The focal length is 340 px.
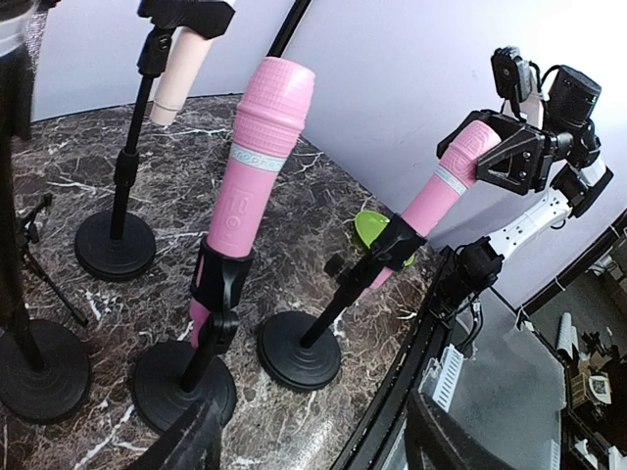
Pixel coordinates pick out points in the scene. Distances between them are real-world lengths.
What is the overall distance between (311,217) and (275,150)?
436 mm

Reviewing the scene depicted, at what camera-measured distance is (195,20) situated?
224 mm

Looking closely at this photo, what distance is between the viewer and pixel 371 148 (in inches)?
34.27

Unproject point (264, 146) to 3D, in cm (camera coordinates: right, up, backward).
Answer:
(-2.5, 5.5, -19.8)

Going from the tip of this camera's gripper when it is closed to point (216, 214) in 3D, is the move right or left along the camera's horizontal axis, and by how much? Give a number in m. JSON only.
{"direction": "left", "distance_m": 0.063}

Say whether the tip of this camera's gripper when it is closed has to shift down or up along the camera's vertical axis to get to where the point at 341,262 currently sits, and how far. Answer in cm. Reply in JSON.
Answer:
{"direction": "up", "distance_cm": 2.8}

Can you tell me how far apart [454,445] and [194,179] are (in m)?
0.556

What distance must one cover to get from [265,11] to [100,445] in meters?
0.940

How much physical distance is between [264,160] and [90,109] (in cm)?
58.7

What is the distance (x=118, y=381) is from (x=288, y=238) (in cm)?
35.3

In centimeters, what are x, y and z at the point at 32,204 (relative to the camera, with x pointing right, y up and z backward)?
(-37.0, 4.4, -35.2)

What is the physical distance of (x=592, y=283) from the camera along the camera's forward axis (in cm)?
416.1

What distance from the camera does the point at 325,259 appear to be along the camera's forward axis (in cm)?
57.0

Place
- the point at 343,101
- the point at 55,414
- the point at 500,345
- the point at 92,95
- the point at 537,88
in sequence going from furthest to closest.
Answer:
the point at 343,101 > the point at 500,345 > the point at 92,95 > the point at 537,88 > the point at 55,414

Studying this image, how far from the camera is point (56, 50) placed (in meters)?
0.404

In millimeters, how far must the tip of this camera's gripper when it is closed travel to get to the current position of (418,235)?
248

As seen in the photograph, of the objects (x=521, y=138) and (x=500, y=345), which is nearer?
(x=521, y=138)

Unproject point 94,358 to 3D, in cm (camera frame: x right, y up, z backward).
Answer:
(-21.6, -12.6, -28.4)

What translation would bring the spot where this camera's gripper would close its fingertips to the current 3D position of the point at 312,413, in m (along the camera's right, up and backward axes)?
(0.006, -0.156, -0.270)

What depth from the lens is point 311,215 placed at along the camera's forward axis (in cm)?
63.9

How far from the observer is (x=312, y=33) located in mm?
832

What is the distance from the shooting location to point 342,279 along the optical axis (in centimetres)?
32.8

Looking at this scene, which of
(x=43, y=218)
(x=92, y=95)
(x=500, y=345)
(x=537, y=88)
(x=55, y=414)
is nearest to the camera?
(x=55, y=414)

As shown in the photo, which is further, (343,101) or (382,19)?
(343,101)

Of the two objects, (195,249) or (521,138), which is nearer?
(521,138)

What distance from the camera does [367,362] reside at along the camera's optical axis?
45.6 centimetres

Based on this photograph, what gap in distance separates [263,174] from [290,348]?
0.254 m
